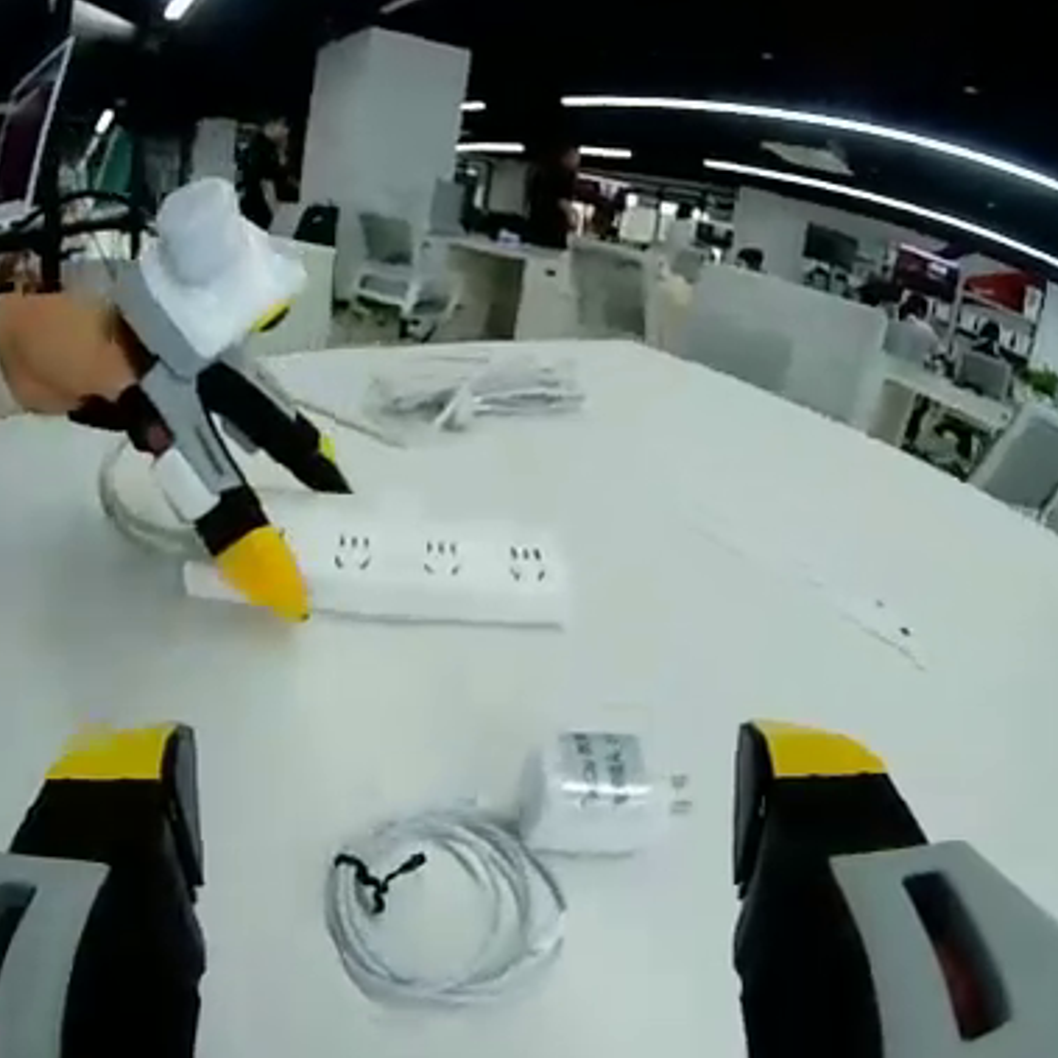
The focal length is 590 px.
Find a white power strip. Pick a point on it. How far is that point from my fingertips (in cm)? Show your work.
Where the fingertips would meet: pixel (517, 725), depth ≈ 12.8 cm
White power strip: pixel (372, 565), depth ≈ 29.4 cm
Ahead = object depth − fingertip depth = 29.4 − 12.8 = 16.6 cm
Right of the fingertips ≈ -5.9 cm
Down from the fingertips ≈ -1.4 cm
Straight-line distance = √(ahead² + right² + down²) = √(16.6² + (-5.9)² + (-1.4)²) = 17.7 cm
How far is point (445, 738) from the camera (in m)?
0.229
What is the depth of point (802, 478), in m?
0.564
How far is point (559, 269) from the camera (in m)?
2.974
